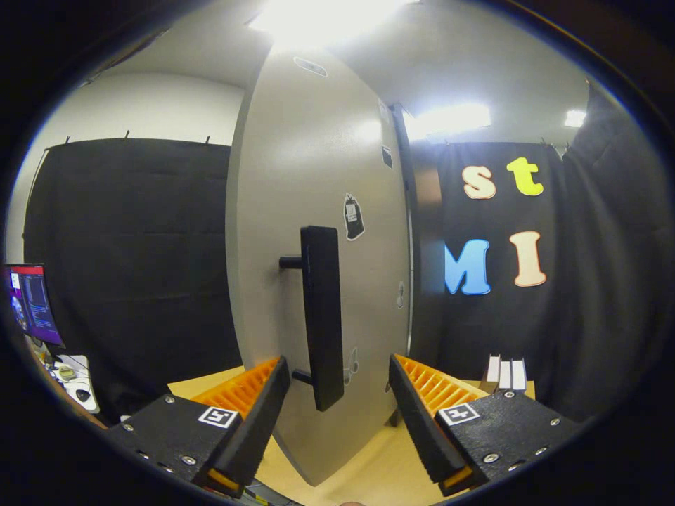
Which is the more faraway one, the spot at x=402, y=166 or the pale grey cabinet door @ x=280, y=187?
The spot at x=402, y=166
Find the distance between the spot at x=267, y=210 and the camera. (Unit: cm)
Around 17.0 cm
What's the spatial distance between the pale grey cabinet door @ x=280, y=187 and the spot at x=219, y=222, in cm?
Around 113.0 cm
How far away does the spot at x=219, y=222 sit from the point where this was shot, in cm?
Around 113.3 cm
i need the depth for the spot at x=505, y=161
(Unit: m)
Around 0.893 m
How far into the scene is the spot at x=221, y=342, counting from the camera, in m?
Around 1.075 m
